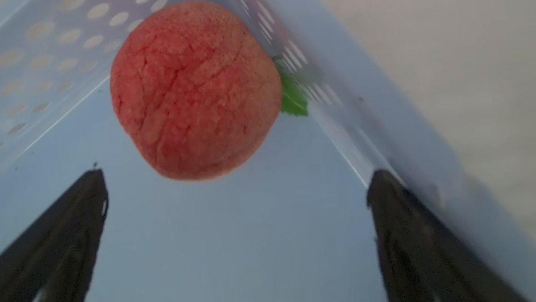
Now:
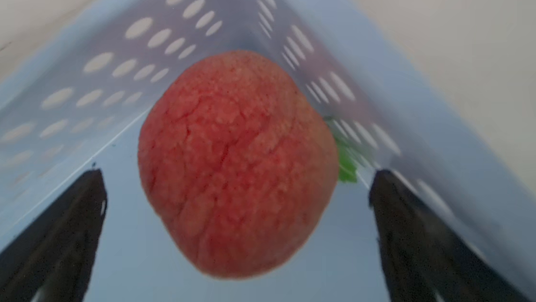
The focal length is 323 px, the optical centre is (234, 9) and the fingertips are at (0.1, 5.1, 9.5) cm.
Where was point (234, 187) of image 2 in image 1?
[182, 103]
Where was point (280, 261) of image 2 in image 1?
[226, 165]
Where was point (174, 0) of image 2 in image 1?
out of view
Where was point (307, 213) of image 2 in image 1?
[246, 126]
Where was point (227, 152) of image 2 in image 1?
[176, 76]
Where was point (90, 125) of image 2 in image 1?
[75, 66]
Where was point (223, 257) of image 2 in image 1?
[174, 159]
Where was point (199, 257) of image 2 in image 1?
[157, 160]
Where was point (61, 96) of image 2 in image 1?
[42, 30]
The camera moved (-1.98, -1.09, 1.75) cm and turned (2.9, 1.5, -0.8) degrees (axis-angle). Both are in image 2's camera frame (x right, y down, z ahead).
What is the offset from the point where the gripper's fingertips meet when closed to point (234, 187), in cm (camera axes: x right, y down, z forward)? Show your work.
Same point in image 1: (182, 103)
Lens distortion: small
Without the rotation = (182, 103) rotated by (-2.9, -1.5, 0.8) degrees = (171, 121)
Shift in y = 121 − 187 = -66 px
Pixels from centre = 121 − 9 = 112 px
Depth = (focal length × move down − pixels from centre × move ahead) ÷ shift = (323 × (-1.09) − 112 × 1.75) ÷ (-66) = (-352.07 − 196) ÷ (-66) = -548.07 ÷ (-66) = 8.3 cm
Right of the camera ≈ 0.0 cm
Down from the camera ≈ 4.3 cm
Offset = (right, down, depth) − fingertips = (0.0, 4.3, 8.3) − (0.1, 5.1, 9.5) = (-0.1, -0.8, -1.2) cm
Would closing now pinch that exact spot? maybe
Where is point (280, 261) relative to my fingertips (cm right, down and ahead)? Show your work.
Same point in image 1: (226, 165)
Lens distortion: small
Without the rotation = (226, 165) rotated by (-2.9, -1.5, 0.8) degrees = (215, 186)
Shift in y = 186 − 261 = -75 px
Pixels from centre = 186 − 9 = 177 px
Depth = (focal length × move down − pixels from centre × move ahead) ÷ shift = (323 × (-1.09) − 177 × 1.75) ÷ (-75) = (-352.07 − 309.75) ÷ (-75) = -661.82 ÷ (-75) = 8.8 cm
Right of the camera ≈ 1.3 cm
Down from the camera ≈ 6.4 cm
Offset = (right, down, depth) − fingertips = (1.3, 6.4, 8.8) − (0.1, 5.1, 9.5) = (1.2, 1.3, -0.7) cm
Would closing now pinch that exact spot? yes
